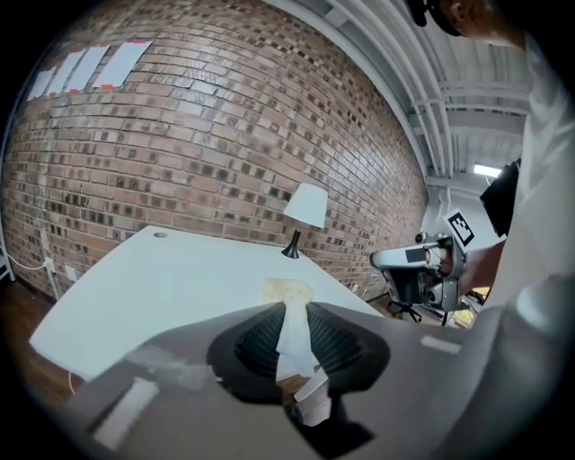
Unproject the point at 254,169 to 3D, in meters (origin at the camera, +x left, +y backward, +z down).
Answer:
(0.179, -0.598, -0.314)

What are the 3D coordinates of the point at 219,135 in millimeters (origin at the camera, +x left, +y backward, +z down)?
(318, -475, -438)

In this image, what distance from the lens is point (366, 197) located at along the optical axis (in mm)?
1050

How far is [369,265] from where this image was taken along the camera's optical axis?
1448 millimetres

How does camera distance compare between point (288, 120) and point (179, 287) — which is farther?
point (288, 120)

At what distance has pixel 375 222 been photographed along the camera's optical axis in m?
1.238

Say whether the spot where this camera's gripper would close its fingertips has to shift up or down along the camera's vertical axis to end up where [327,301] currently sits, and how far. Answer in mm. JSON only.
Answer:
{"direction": "down", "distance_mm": 156}

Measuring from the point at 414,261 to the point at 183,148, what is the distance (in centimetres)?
78.7

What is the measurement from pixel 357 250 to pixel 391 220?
68.5cm

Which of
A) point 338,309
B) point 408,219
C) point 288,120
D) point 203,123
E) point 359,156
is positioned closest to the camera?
point 338,309

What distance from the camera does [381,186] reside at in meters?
1.119

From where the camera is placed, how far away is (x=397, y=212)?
1.454 meters

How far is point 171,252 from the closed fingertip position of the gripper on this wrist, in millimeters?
456

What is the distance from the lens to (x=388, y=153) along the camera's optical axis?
1.050 metres

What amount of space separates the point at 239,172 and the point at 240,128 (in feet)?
0.698

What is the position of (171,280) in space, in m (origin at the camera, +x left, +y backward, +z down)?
(0.284, -0.248, 0.108)

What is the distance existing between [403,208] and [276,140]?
187.5cm

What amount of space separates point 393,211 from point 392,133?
865mm

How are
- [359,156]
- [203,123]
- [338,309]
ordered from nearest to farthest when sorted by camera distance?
[338,309], [203,123], [359,156]

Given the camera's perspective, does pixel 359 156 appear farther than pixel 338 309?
Yes

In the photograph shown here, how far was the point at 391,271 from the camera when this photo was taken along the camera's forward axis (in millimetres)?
172

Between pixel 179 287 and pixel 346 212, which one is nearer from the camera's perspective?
pixel 179 287

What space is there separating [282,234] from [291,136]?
0.548 meters

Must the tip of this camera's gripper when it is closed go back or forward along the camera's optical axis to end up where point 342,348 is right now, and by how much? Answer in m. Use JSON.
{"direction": "back", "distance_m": 0.047}

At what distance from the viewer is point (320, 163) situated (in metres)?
0.752

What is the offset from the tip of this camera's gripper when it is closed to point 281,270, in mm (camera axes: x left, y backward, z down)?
(49, -399, 85)

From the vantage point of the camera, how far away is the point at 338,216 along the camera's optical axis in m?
0.952
